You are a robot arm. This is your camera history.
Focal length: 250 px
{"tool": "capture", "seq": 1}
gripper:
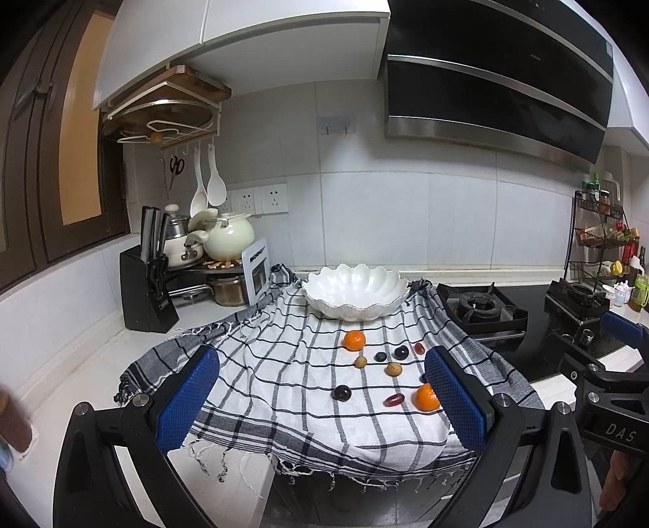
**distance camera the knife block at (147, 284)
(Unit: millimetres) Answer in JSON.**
{"estimate_mm": 506}

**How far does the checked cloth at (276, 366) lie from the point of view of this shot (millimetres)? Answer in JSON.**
{"estimate_mm": 456}

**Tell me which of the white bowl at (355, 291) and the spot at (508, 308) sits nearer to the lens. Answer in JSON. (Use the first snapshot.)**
{"estimate": "spot at (508, 308)"}

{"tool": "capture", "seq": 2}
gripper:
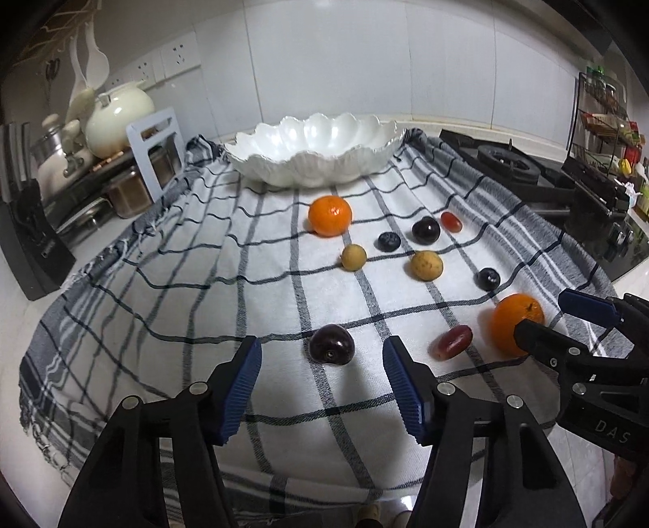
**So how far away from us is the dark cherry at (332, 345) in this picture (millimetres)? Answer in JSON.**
{"estimate_mm": 150}

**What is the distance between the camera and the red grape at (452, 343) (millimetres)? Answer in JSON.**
{"estimate_mm": 145}

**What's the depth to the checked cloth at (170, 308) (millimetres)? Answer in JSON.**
{"estimate_mm": 206}

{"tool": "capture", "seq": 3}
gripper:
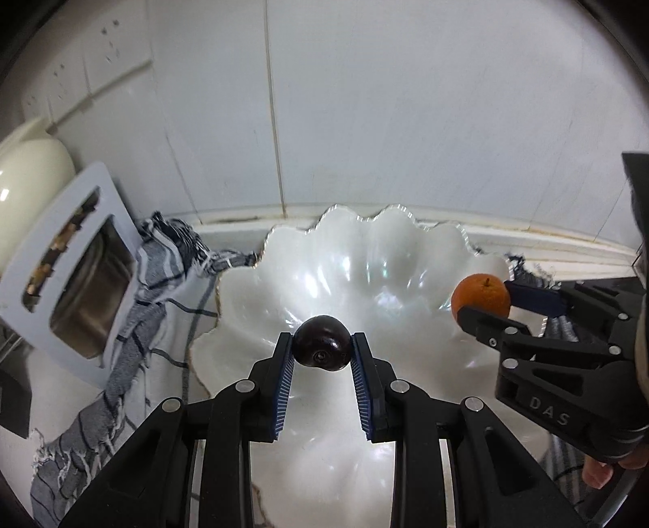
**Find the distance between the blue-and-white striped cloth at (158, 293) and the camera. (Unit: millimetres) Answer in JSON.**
{"estimate_mm": 227}

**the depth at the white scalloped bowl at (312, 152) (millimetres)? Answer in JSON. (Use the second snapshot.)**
{"estimate_mm": 249}

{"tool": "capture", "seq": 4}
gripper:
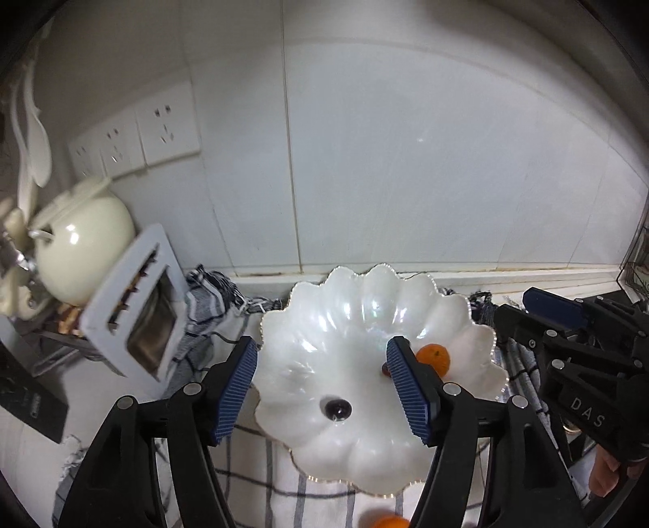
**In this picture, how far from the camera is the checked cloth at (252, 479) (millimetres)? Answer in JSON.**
{"estimate_mm": 191}

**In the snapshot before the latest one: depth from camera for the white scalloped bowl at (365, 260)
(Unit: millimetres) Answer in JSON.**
{"estimate_mm": 244}

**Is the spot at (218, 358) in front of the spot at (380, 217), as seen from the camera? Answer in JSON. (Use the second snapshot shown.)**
{"estimate": true}

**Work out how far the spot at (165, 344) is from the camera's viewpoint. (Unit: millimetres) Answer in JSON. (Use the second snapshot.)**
{"estimate_mm": 177}

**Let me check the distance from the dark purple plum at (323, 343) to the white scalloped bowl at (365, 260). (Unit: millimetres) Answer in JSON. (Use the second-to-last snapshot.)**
{"estimate_mm": 150}

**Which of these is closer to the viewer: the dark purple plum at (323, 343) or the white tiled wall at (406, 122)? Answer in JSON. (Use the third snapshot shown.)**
{"estimate": "dark purple plum"}

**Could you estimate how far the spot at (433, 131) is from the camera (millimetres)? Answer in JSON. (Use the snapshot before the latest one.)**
{"estimate_mm": 187}

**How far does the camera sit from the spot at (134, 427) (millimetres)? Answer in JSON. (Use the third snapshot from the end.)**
{"estimate_mm": 48}

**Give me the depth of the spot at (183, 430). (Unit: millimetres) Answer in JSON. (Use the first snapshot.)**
{"estimate_mm": 71}

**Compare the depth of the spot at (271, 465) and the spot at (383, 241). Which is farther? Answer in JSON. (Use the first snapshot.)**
{"estimate": "spot at (383, 241)"}

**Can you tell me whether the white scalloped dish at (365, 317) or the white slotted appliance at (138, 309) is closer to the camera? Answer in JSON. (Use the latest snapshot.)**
{"estimate": "white slotted appliance"}

